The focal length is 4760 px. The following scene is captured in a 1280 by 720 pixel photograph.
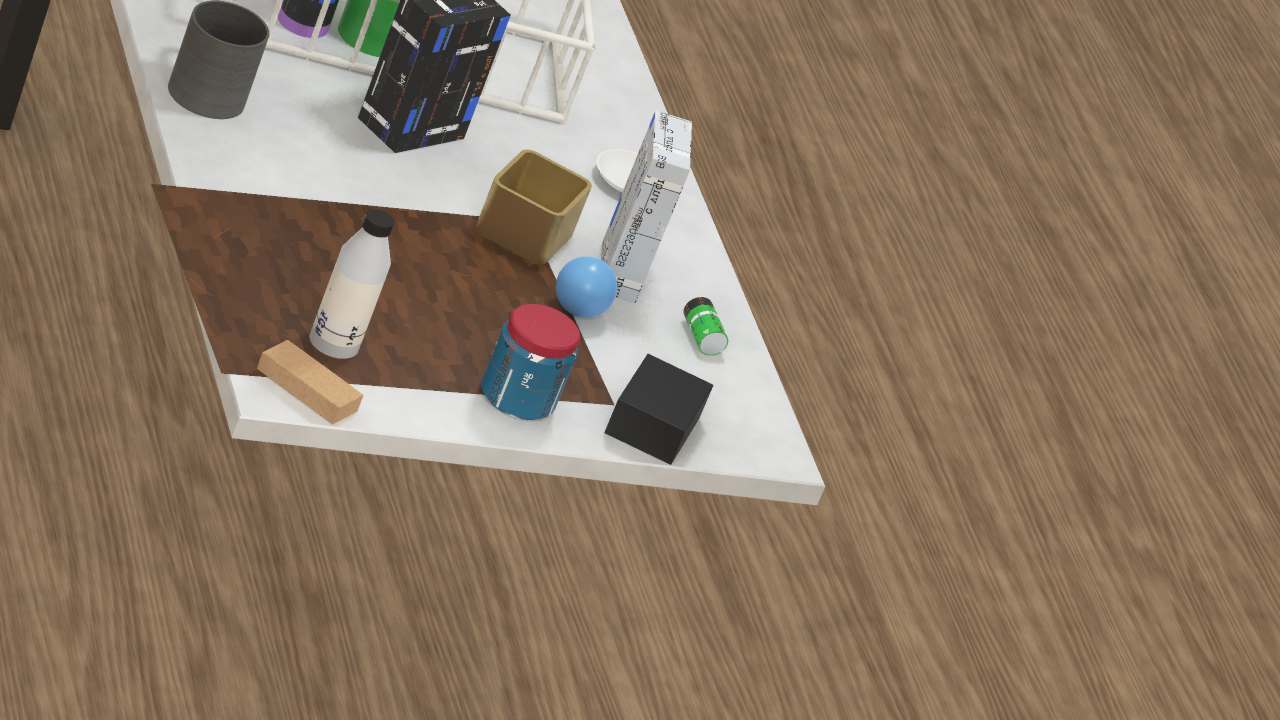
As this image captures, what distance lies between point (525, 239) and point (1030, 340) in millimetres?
2183

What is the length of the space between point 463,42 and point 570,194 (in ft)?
0.661

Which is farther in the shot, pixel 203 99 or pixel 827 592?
pixel 827 592

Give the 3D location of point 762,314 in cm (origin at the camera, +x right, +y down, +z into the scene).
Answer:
(18.0, -6.7, 697.8)

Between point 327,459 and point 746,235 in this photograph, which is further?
point 746,235

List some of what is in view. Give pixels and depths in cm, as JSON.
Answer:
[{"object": "mug", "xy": [218, 59], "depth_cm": 509.4}, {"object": "bin", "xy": [533, 206], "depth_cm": 508.7}]

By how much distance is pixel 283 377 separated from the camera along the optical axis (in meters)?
4.772

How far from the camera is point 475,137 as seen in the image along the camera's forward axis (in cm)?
528.6

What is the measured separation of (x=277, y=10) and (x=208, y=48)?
0.186m

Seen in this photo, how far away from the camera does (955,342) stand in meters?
7.095

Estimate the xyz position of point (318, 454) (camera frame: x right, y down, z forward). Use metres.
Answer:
(-0.427, 0.126, 6.331)

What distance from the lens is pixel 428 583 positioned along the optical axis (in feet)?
20.288

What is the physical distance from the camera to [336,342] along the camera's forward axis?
4.840 metres

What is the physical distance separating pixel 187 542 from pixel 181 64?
1110mm

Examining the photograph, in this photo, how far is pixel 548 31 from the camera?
552.8 centimetres

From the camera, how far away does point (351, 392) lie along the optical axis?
4.771m

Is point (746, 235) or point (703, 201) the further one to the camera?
point (746, 235)

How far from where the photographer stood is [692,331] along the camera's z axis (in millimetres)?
5093
